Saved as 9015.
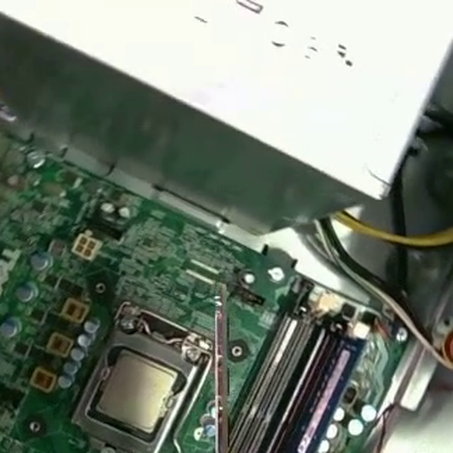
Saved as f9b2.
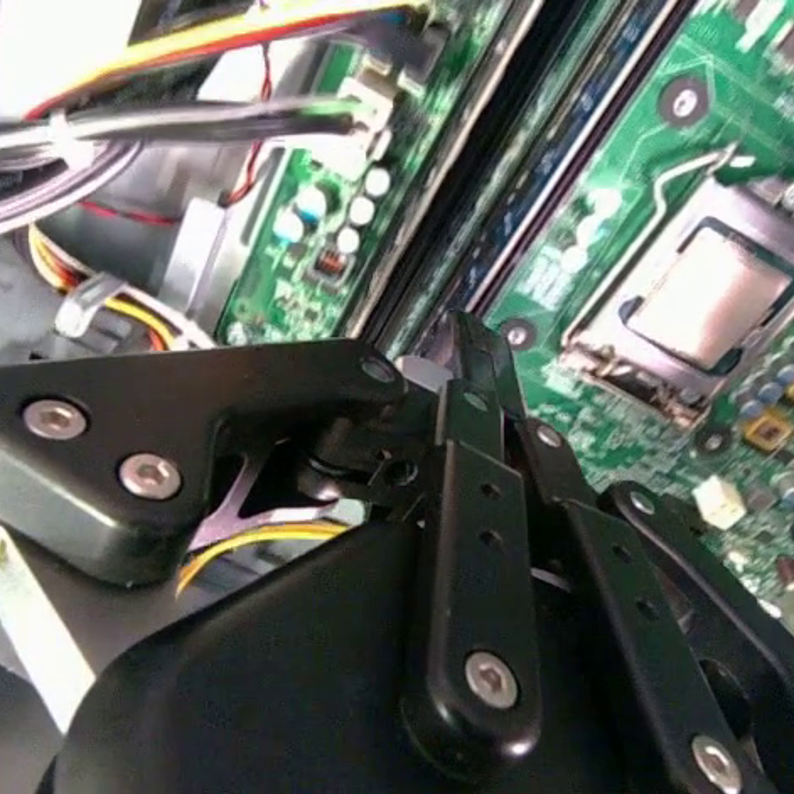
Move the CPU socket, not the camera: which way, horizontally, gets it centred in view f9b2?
left

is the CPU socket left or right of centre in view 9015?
left

